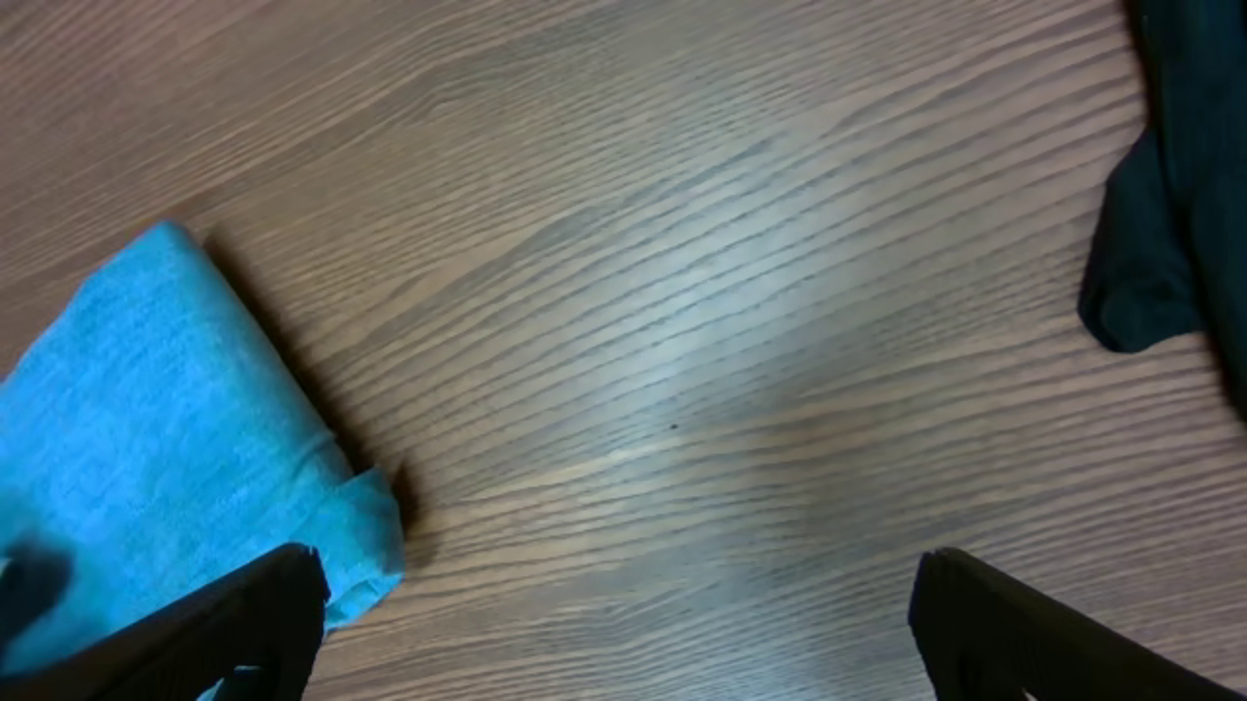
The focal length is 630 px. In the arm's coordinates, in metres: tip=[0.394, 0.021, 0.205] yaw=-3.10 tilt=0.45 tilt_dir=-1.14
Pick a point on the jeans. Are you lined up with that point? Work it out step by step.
Jeans: at (135, 448)
Where the gripper would land: (701, 415)
Offset right in the picture ≈ -0.290 m
Offset up in the picture ≈ -0.022 m
Picture right, in the arm's axes = (cos(yaw), sin(yaw)) = (cos(-3.10), sin(-3.10)) = (-0.999, -0.042)
Picture up, in the arm's axes = (-sin(yaw), cos(yaw)) = (0.042, -0.999)
Move = offset right × picture right + offset up × picture up = -0.290 × (-0.999, -0.042) + (-0.022) × (0.042, -0.999) = (0.289, 0.034) m
New position = tip + move = (0.394, 0.021) + (0.289, 0.034) = (0.683, 0.055) m
Distance to move = √(0.289² + 0.034²) = 0.291 m
Lined up (within 0.02 m)? 0.291 ≥ 0.02, so no
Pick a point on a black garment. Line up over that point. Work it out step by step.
Black garment: at (1170, 195)
Where the gripper would land: (701, 415)
Offset right in the picture ≈ 0.188 m
Offset up in the picture ≈ 0.096 m
Picture right, in the arm's axes = (cos(yaw), sin(yaw)) = (cos(-3.10), sin(-3.10)) = (-0.999, -0.042)
Picture up, in the arm's axes = (-sin(yaw), cos(yaw)) = (0.042, -0.999)
Move = offset right × picture right + offset up × picture up = 0.188 × (-0.999, -0.042) + 0.096 × (0.042, -0.999) = (-0.184, -0.104) m
New position = tip + move = (0.394, 0.021) + (-0.184, -0.104) = (0.210, -0.083) m
Distance to move = √((-0.184)² + (-0.104)²) = 0.211 m
Already lined up (within 0.02 m)? 0.211 ≥ 0.02, so no
